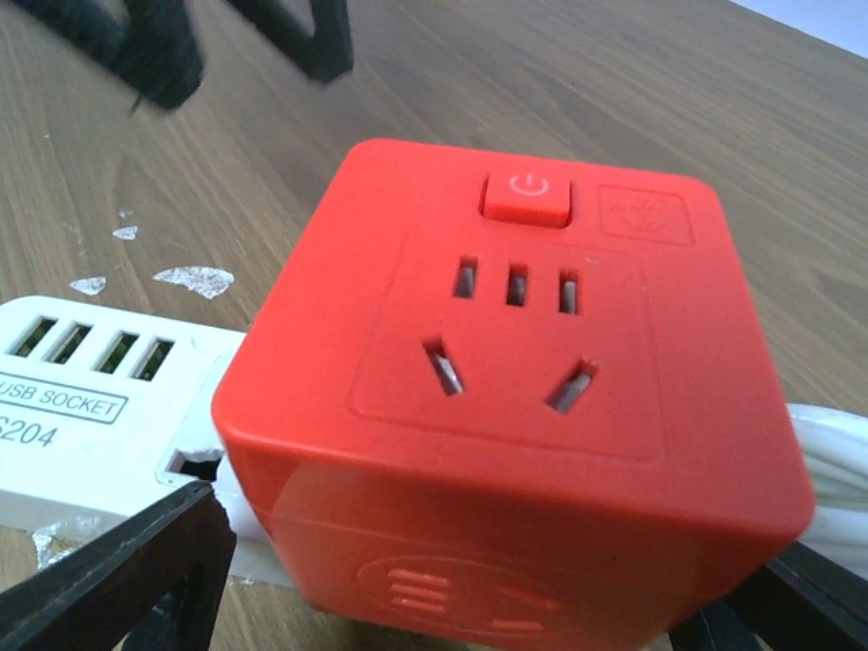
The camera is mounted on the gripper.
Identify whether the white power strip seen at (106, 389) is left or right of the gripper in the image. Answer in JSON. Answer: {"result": "left"}
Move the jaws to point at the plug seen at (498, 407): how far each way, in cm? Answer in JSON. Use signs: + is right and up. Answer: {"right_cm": 0.6, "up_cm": 4.0}
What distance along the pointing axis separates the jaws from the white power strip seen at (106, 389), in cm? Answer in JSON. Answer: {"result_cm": 3.0}
